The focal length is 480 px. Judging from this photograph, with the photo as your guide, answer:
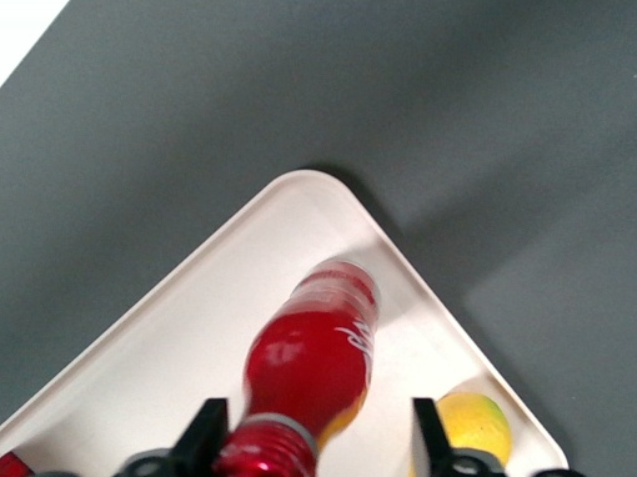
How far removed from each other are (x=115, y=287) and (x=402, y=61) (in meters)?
0.239

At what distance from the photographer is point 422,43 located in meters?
0.282

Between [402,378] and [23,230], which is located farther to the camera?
[23,230]

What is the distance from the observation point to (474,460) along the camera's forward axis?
10.3cm

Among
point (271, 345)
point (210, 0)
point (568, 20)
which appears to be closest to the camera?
point (271, 345)

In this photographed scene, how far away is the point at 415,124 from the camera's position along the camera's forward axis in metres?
0.288

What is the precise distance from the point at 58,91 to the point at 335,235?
0.202 m

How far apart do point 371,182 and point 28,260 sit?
24.4 cm

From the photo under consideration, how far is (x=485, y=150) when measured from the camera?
282 millimetres

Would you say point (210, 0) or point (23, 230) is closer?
point (210, 0)

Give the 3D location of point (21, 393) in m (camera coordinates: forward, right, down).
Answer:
(0.357, -0.216, 0.114)

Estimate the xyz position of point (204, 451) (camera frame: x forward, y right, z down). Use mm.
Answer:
(126, -30, 56)

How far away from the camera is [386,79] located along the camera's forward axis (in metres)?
0.288

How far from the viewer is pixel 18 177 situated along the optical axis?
0.335m

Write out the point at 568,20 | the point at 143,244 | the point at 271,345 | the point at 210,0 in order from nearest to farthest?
the point at 271,345, the point at 568,20, the point at 210,0, the point at 143,244

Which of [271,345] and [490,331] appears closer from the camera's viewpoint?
[271,345]

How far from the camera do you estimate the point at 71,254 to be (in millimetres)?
337

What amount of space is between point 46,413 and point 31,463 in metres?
0.043

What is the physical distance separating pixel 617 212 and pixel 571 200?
2.7 cm

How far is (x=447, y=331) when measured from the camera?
0.962 ft

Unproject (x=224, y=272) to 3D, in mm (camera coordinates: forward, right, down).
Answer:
(317, -61, 23)

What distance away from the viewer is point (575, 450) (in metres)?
0.290

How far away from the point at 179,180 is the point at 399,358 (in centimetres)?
18.2
